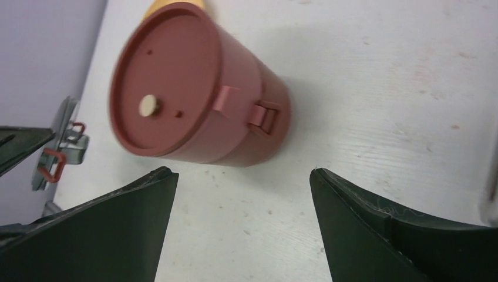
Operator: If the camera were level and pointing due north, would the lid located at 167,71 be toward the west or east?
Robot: west
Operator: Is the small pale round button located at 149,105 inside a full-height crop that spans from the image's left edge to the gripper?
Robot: yes
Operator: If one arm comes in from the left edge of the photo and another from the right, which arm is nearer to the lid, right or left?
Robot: left
